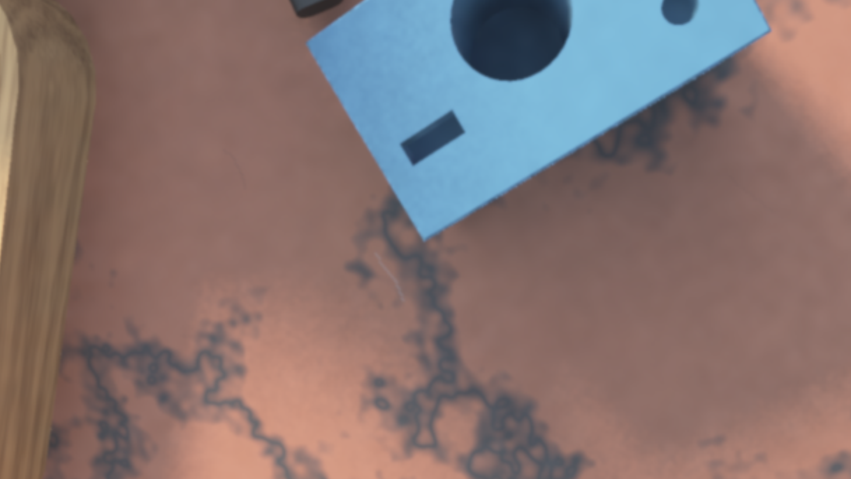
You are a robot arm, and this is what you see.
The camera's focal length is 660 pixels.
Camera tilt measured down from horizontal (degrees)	79
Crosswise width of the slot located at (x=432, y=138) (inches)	0.2
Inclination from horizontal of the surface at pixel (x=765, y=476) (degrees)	0
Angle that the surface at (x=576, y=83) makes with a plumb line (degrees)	90
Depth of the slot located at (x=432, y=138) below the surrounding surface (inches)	0.3
